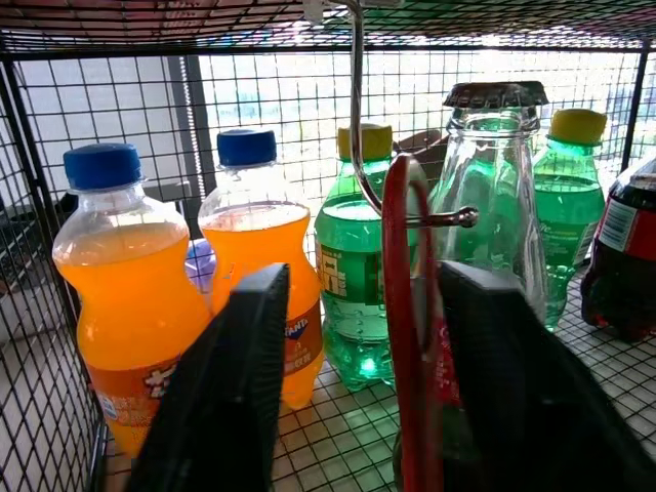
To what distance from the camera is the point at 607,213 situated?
0.977 ft

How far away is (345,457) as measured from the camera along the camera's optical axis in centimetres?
22.4

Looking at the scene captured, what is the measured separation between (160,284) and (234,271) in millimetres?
38

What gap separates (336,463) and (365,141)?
17.6 centimetres

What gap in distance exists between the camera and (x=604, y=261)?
304 mm

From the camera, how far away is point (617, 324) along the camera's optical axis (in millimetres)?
309

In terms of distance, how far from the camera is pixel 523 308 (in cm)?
7.3

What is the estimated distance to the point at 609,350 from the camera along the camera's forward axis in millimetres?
302

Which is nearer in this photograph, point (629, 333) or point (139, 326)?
point (139, 326)

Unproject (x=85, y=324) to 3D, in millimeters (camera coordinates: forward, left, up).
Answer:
(182, 111, -35)

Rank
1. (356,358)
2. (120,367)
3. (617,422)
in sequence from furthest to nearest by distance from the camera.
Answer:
(356,358)
(120,367)
(617,422)

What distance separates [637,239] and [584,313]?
0.252ft

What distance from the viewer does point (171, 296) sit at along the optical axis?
19.0cm

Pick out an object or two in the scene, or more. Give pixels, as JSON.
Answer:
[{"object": "wire hook", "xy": [357, 131]}, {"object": "red bottle opener", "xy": [407, 339]}]

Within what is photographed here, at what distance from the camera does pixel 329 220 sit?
228 millimetres

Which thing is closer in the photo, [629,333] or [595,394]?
[595,394]

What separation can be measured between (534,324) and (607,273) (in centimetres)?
29.2

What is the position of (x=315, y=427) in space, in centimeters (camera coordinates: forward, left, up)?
(24.7, 0.9, -11.1)
